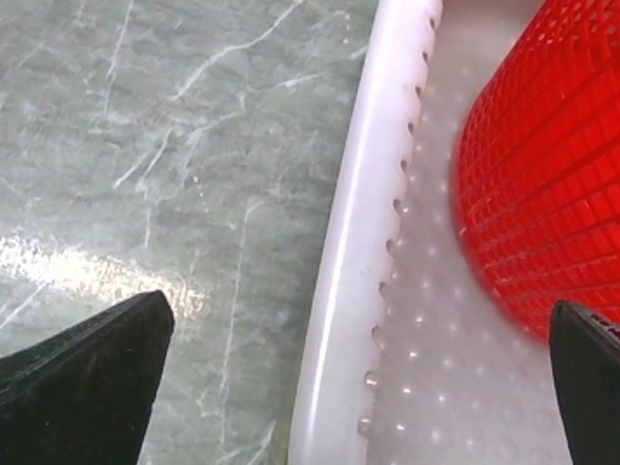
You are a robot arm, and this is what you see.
| estimated depth of pixel x=619, y=111 (millimetres) | 187 |
| pixel x=278, y=0 camera depth (millimetres) | 390 |
| camera-to-pixel x=217, y=464 distance (millimetres) | 329 |
| farther-by pixel x=313, y=243 vs pixel x=360, y=148 (millimetres) | 177 |
| point-to-point distance pixel x=278, y=0–pixel x=313, y=243 (millimetres) | 142 |
| sensor-to-pixel x=117, y=35 distance (millimetres) | 366 |
| pixel x=105, y=275 range from camera (millimetres) | 338 |
